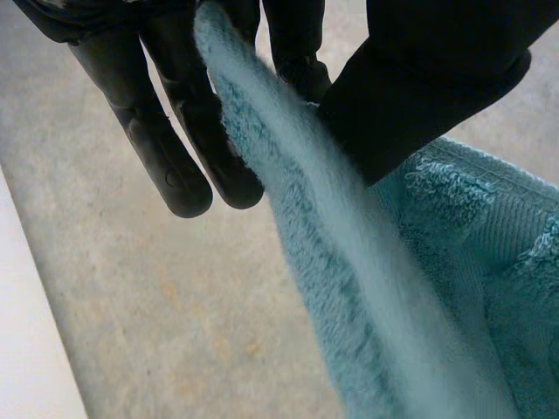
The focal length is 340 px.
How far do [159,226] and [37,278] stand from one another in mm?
263

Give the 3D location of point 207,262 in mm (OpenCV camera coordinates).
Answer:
(-153, 105, 722)

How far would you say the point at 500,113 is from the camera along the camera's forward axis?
0.86m

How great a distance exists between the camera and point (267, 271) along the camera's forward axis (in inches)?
28.23

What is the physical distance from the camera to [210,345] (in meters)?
0.67

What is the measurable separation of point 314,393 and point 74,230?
60.4cm

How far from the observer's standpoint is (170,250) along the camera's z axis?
72.9cm

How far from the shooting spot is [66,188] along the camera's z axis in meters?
0.78

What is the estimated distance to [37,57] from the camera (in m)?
0.91

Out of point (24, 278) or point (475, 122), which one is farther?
point (475, 122)

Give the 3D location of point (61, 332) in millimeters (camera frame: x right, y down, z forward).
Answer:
(-434, 238, 674)

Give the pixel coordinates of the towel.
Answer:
(367, 289)

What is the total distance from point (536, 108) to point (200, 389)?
1026mm

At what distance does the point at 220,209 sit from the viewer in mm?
759

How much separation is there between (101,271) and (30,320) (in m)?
0.14

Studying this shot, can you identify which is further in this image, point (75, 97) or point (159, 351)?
point (75, 97)

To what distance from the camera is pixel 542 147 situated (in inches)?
32.57
